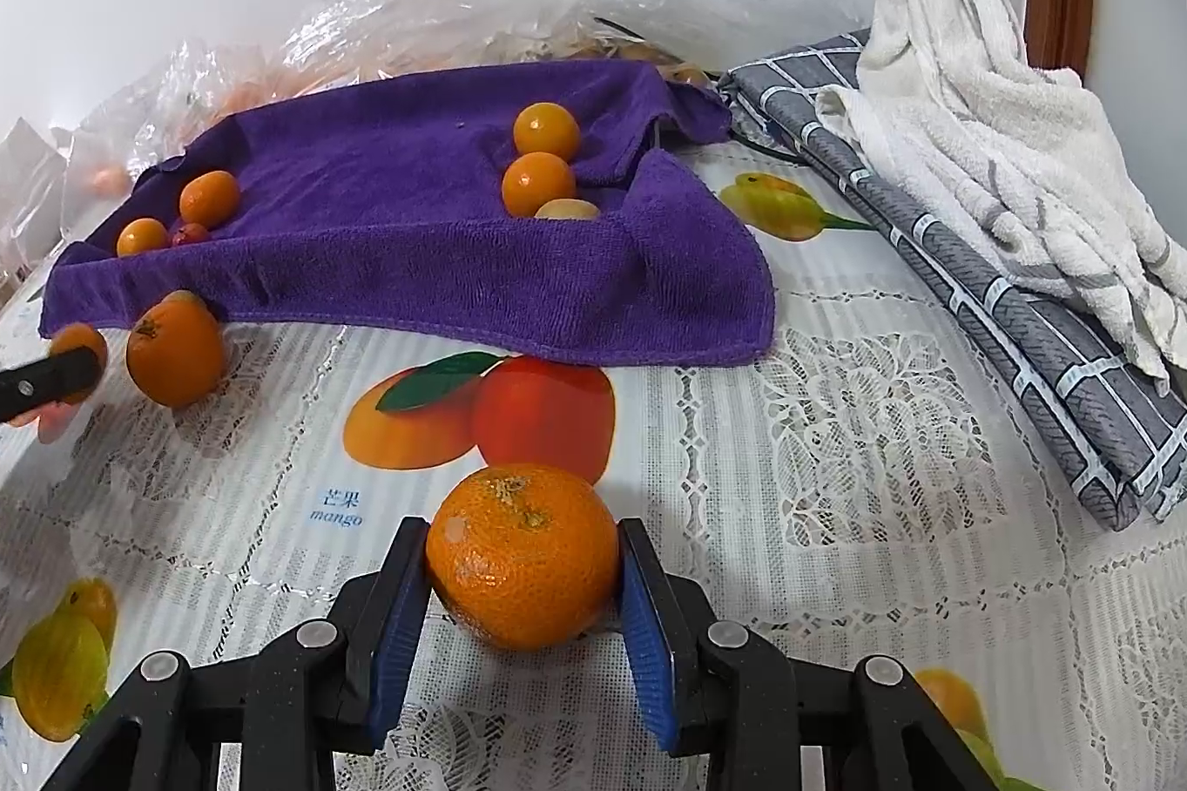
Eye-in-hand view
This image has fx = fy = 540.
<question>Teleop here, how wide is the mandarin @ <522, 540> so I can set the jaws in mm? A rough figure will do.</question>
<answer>38</answer>
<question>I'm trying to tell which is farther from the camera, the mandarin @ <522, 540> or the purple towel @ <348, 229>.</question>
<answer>purple towel</answer>
